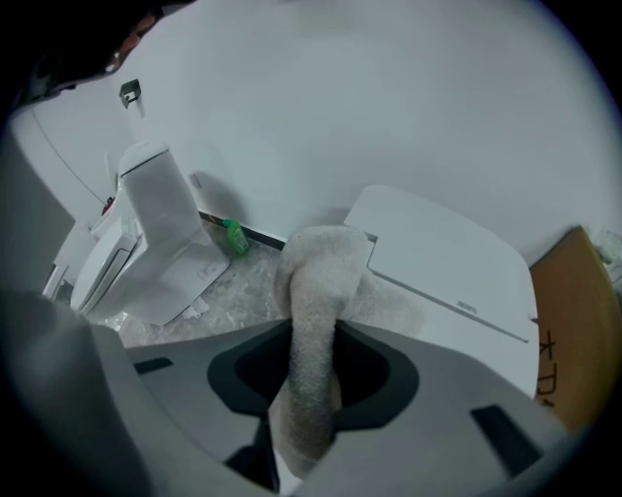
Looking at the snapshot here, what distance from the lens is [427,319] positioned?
115 millimetres

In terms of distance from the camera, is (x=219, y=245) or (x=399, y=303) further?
(x=219, y=245)

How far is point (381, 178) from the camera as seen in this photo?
31.8cm

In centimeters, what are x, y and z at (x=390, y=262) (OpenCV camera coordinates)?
(8.6, 1.5, 15.4)

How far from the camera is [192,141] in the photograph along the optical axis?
463 millimetres

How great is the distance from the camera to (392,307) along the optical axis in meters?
0.129

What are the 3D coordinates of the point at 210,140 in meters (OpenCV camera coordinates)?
(-0.412, -0.437, 0.432)

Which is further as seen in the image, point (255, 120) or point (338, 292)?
point (255, 120)

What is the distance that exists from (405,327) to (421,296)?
0.036 m

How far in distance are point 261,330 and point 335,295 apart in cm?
5.4

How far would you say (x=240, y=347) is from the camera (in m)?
0.059

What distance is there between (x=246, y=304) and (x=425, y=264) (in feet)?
2.250

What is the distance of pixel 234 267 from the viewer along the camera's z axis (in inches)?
28.62

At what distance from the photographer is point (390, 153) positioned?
0.878 ft

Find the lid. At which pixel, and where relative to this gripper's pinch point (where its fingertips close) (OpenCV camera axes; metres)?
[447,258], offset (0.181, -0.041, 0.045)

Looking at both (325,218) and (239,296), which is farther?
(239,296)

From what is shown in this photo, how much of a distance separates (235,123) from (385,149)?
1.480 feet

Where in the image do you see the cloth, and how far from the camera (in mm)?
[316, 312], 96 mm

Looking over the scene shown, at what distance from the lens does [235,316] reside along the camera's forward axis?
0.584 metres
